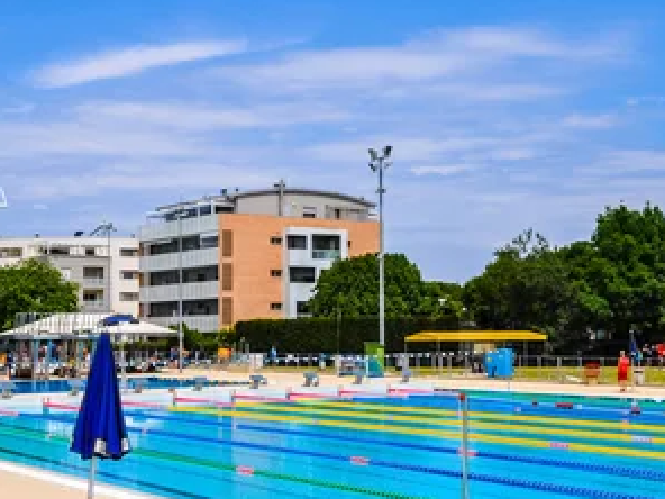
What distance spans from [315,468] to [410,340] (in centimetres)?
3542

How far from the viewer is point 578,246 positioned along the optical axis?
62051mm

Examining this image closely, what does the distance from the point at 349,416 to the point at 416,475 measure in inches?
401

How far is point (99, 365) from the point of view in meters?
6.84

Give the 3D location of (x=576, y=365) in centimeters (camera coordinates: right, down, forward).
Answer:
(1006, 479, 4810)

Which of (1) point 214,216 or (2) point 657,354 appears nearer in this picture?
(2) point 657,354

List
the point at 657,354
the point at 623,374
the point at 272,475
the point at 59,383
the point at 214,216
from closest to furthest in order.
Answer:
the point at 272,475
the point at 623,374
the point at 59,383
the point at 657,354
the point at 214,216

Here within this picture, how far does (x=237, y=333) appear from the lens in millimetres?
64239

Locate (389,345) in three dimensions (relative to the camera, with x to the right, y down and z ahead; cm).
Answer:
(276, 458, 5657)

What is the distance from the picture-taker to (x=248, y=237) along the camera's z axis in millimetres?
75282

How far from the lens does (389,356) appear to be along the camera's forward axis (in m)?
53.0

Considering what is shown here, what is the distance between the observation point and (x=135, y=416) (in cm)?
2724

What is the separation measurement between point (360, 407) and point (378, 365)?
1305cm

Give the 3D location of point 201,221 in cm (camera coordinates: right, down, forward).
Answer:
(-837, -179, 7682)

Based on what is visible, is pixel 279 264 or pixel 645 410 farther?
pixel 279 264

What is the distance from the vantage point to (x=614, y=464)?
625 inches

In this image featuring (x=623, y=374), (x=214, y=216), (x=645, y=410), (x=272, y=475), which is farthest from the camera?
(x=214, y=216)

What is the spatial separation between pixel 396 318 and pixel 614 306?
418 inches

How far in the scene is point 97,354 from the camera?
683cm

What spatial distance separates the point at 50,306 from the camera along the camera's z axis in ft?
210

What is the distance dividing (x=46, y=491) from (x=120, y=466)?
410 centimetres

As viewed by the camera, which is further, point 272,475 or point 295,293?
point 295,293

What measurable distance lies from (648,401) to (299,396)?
31.9 feet
